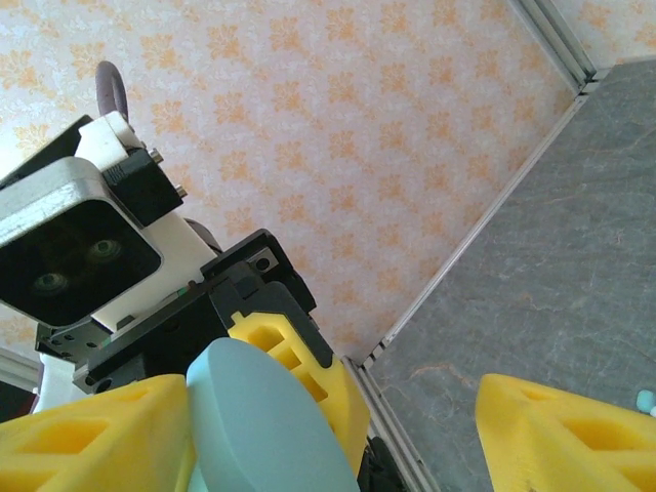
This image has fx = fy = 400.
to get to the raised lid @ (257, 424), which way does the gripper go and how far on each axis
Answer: left: 1.7 cm / down: 0.1 cm / back: 0.8 cm
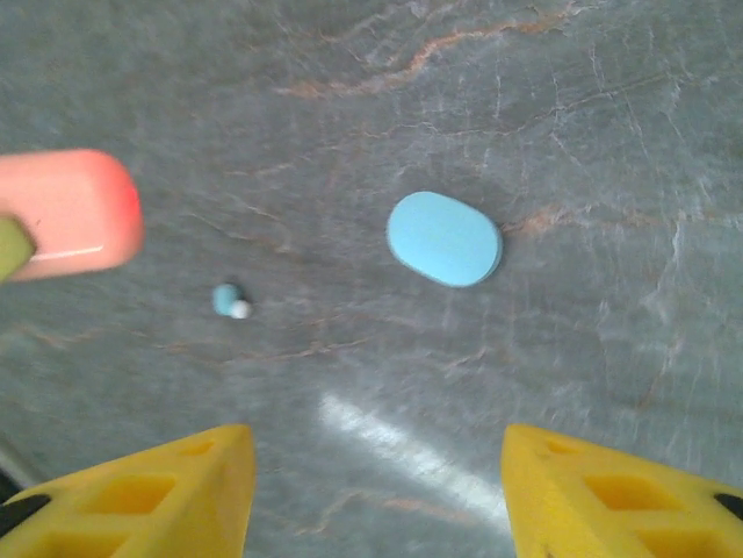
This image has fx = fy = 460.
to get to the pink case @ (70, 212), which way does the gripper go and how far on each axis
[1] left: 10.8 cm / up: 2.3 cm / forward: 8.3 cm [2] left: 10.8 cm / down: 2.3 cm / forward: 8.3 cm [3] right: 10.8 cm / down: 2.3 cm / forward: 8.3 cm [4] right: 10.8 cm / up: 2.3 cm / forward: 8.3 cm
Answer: 1
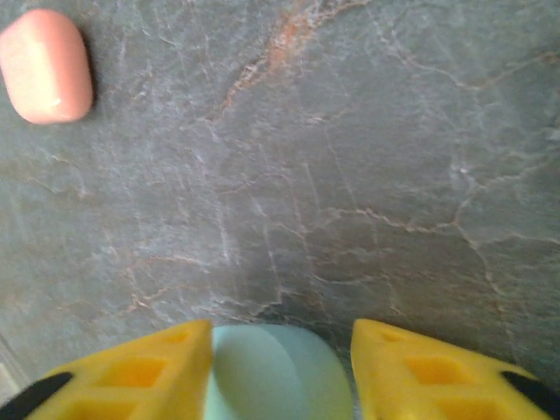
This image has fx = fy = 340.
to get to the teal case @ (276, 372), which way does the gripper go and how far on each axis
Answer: left: 0.2 cm / down: 0.1 cm / back: 1.1 cm
